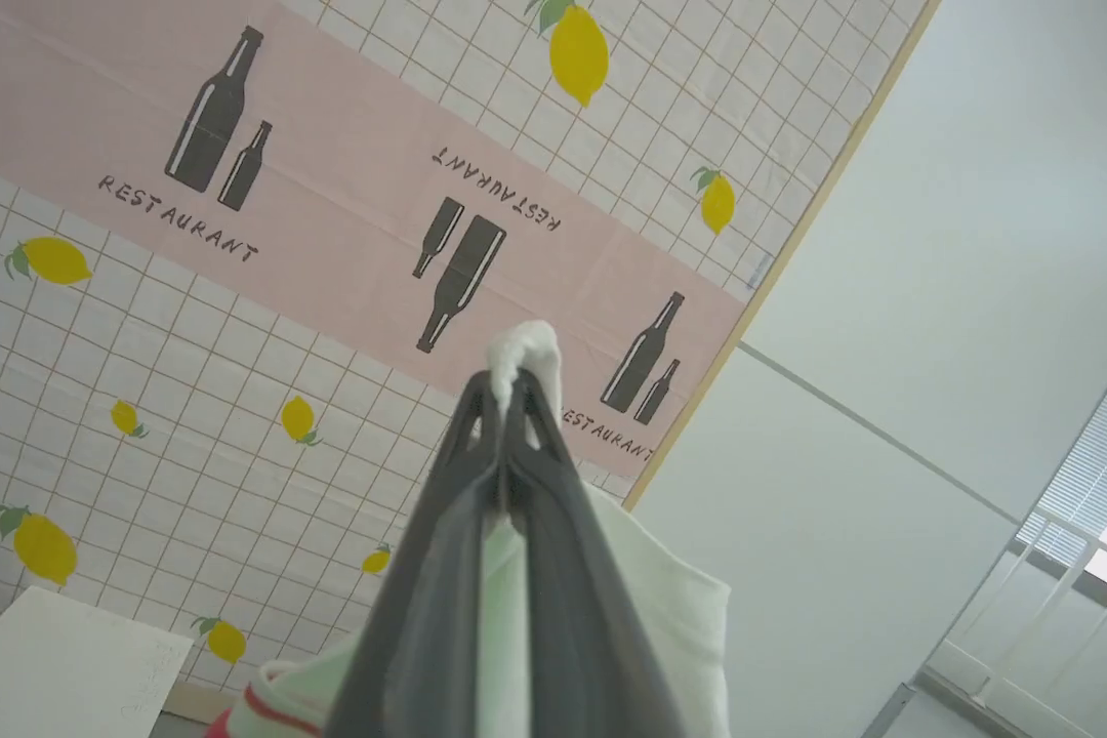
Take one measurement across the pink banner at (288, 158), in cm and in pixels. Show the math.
Actual size ≈ 30.9 cm
Opposite edges: (226, 286), (344, 47)
Size in the image = √((344 - 226)² + (286 - 47)²) = 267 px
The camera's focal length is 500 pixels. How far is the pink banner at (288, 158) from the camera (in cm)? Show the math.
Distance = focal length × actual size / size in the image = 500 × 30.9 / 267 = 57.9 cm
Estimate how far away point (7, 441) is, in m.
0.61
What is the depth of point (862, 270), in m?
0.69
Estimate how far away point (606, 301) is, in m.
0.67
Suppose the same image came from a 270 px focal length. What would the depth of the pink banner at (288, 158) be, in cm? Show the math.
Distance = focal length × actual size / size in the image = 270 × 30.9 / 267 = 31.2 cm
